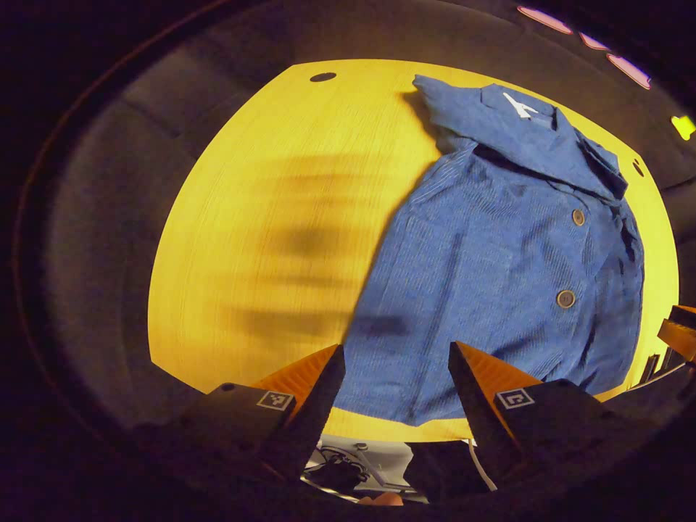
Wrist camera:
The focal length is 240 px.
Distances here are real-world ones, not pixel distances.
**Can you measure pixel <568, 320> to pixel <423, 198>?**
22.2 cm.

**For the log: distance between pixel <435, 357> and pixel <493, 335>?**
6.0 cm.

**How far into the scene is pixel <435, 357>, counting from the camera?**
17.4 cm.

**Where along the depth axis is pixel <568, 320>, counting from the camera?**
15.6 cm.

